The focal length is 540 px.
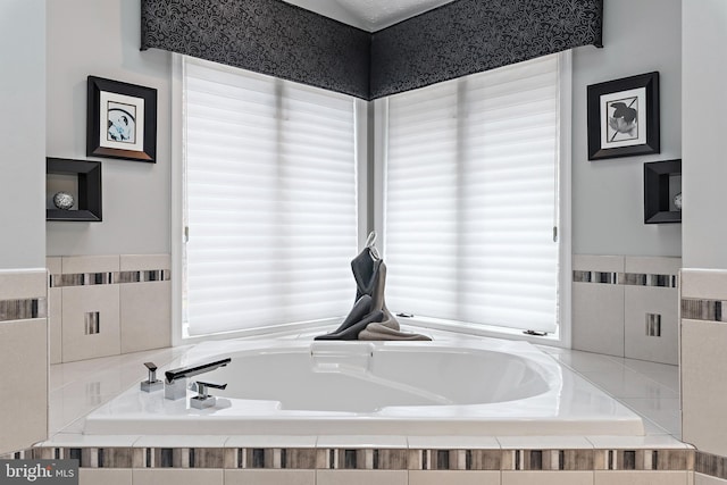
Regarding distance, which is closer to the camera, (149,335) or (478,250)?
(149,335)

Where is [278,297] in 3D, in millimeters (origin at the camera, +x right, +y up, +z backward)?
(-488, -314, -3133)

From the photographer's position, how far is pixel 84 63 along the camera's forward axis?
2.37m

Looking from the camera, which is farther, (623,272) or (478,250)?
(478,250)

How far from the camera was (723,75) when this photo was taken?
4.79 feet

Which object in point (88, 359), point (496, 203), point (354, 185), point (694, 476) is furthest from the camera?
point (354, 185)

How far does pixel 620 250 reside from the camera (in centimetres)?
245

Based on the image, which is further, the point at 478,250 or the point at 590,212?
the point at 478,250

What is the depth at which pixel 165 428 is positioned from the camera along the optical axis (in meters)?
1.50

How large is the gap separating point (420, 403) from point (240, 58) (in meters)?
1.95

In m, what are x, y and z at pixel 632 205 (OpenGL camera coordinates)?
(1.19, 0.17, -2.40)

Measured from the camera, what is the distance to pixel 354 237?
3529 mm

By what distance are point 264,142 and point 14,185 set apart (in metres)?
1.72

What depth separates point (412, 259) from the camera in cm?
338

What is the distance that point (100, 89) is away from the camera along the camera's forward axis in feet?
7.79

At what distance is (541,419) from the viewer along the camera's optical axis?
1516 millimetres

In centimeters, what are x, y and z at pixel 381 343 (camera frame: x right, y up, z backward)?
(8, -47, -254)

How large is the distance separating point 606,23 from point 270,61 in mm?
1693

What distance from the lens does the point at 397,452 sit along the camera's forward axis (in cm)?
142

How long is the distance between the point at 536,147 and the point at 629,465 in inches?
68.3

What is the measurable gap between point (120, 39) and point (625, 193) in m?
2.38

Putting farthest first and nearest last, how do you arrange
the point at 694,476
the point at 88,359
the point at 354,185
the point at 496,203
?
the point at 354,185 > the point at 496,203 > the point at 88,359 > the point at 694,476

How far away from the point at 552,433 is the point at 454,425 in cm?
27
